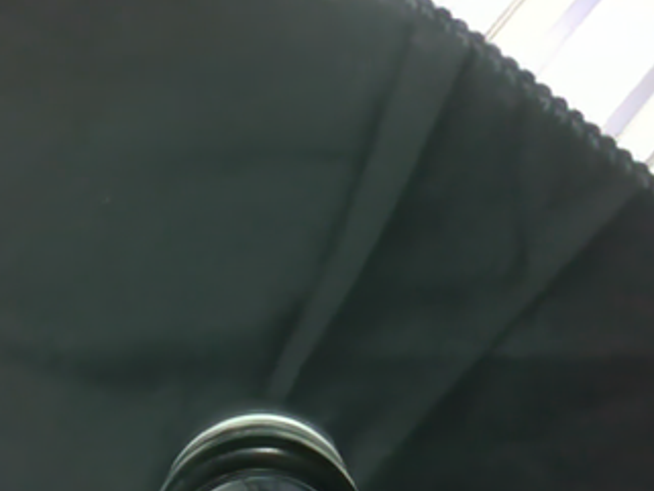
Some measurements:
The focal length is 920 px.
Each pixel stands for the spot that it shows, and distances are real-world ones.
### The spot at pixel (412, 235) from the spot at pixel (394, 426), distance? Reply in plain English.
The distance is about 0.074 m.

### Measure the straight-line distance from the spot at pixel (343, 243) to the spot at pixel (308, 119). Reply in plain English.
About 0.049 m, straight-line.

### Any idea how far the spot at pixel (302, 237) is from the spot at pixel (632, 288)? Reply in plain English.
About 0.128 m, straight-line.

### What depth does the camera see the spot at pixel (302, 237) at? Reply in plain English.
Looks like 0.352 m.

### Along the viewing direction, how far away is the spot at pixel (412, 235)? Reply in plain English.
Close to 0.355 m.

